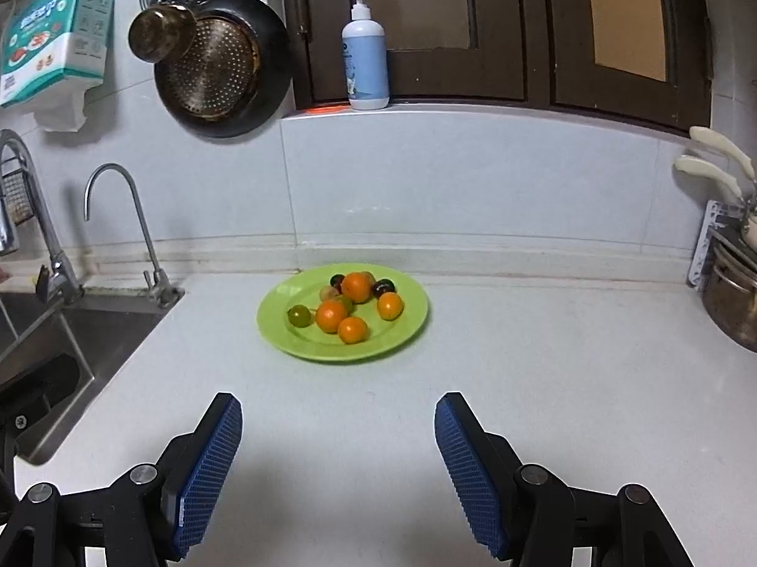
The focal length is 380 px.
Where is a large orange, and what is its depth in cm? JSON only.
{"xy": [331, 313], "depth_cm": 44.6}
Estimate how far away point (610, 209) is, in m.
0.467
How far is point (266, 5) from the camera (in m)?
0.397
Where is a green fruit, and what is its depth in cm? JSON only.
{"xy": [300, 315], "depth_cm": 47.0}
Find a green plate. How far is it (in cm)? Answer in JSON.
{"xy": [310, 344], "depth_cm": 43.4}
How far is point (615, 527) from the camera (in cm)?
5.5
